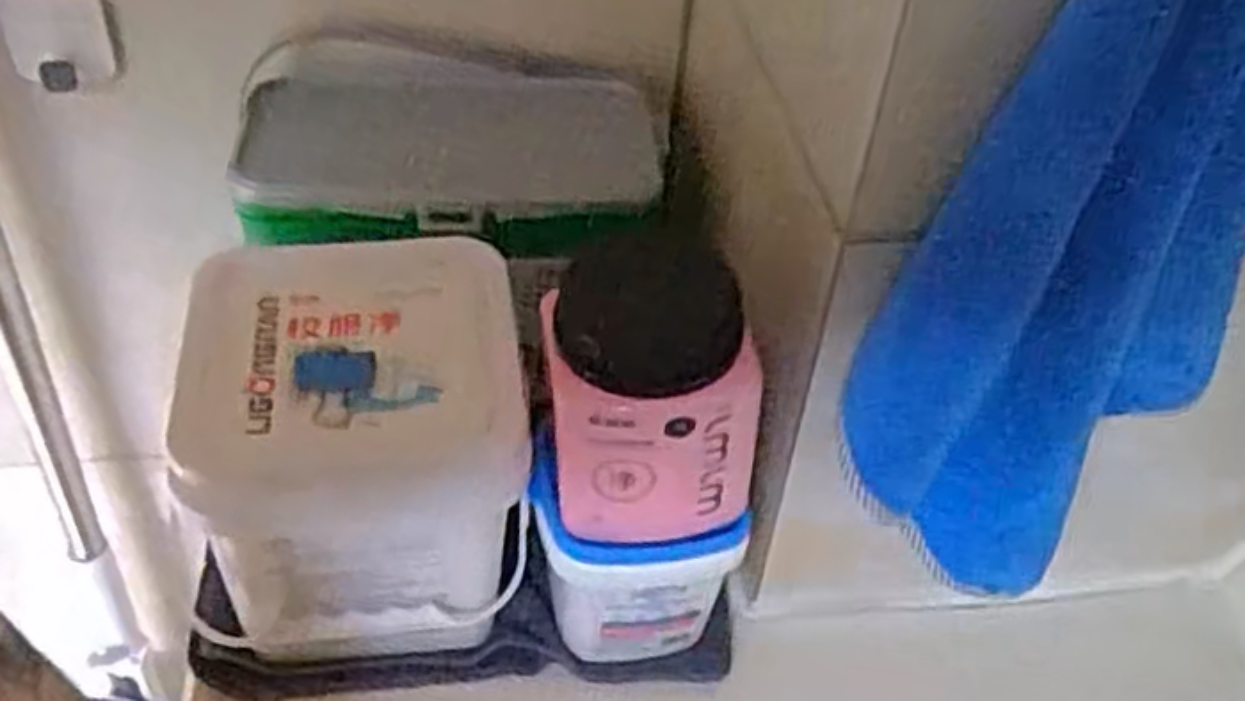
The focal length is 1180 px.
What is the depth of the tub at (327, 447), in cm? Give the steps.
Edges: (343, 243), (343, 659)
Actual size ~ 20.2 cm
Apparent size = 659 - 243 = 416 px
Distance = focal length * actual size / apparent size = 1180 * 20.2 / 416 = 57.3 cm
